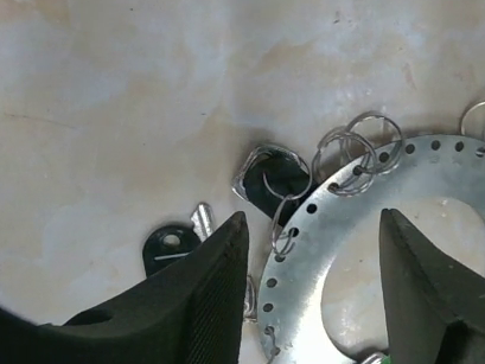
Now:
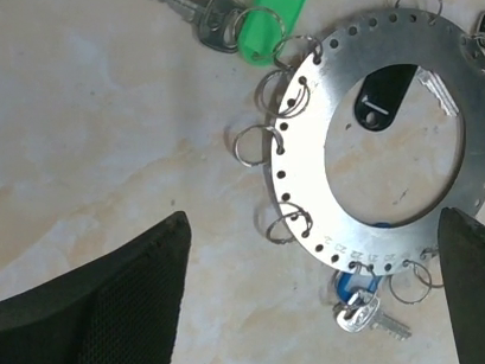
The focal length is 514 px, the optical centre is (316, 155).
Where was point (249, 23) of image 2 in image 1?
out of view
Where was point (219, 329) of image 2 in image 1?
[226, 62]
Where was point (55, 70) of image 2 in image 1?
out of view
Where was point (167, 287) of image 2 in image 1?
on the gripper
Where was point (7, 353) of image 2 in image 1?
on the gripper
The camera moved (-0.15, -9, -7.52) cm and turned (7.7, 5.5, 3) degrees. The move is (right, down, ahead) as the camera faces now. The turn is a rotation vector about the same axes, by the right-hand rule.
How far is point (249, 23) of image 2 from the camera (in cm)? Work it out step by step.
Match in image 1: out of view, so can't triangulate
Depth by eye ≈ 22.4 cm
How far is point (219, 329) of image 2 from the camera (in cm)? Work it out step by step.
Match in image 1: (226, 62)
Lens distortion: small
With the camera's turn undone = (226, 62) rotated by (-7.7, -5.5, -3) degrees = (173, 137)
Parallax in y = 137 - 329 = -192 px
Pixels from centre = 137 - 155 = -18 px
Depth = (focal length × move down - pixels from centre × move ahead) / parallax = (514 × (-9) - (-18) × (-7.52)) / (-192) = (-4626 - 135.36) / (-192) = -4761.36 / (-192) = 24.8 cm
